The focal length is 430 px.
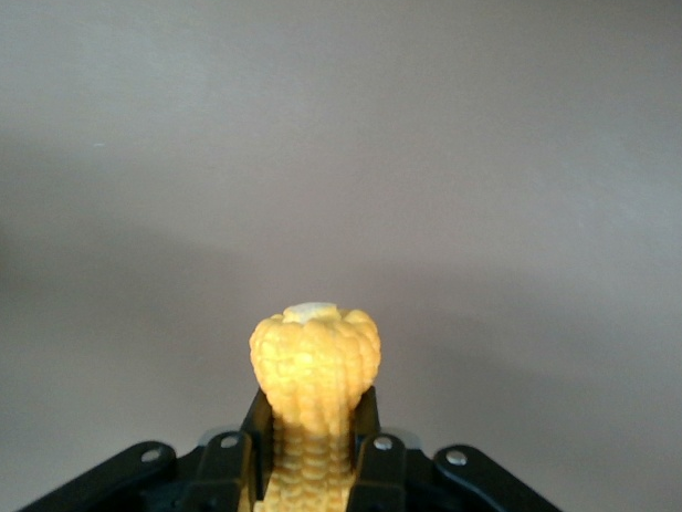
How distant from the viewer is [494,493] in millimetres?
96

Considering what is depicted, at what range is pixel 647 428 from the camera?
1.063 ft

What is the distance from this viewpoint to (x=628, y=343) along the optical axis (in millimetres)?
312

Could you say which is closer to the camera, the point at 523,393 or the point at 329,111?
the point at 329,111

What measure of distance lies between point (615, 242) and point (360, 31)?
0.751ft

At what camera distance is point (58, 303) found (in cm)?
32.6

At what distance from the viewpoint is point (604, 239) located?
0.298 meters

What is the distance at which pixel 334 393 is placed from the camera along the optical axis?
135mm

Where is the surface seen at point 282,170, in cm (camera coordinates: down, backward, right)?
(-5.9, -29.9, -4.1)

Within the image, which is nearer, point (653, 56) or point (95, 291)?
point (653, 56)

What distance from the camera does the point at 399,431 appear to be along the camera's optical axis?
0.332m

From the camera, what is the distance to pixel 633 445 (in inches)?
12.87

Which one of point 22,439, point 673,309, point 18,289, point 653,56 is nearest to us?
point 653,56

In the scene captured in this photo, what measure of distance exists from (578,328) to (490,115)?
16.8cm

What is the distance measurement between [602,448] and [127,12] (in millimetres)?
470

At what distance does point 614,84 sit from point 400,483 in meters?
0.298

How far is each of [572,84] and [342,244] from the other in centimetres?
18.8

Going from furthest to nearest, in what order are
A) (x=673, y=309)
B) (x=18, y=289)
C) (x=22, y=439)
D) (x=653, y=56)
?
1. (x=22, y=439)
2. (x=18, y=289)
3. (x=673, y=309)
4. (x=653, y=56)

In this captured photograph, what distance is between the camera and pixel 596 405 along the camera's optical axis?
12.68 inches

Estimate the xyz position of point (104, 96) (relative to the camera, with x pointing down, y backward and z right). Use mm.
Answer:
(-110, -295, -163)

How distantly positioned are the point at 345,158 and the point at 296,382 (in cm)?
19.4

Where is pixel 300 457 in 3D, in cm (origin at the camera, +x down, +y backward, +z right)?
(6.4, -13.5, -1.3)

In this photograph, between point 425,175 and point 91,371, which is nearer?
point 425,175
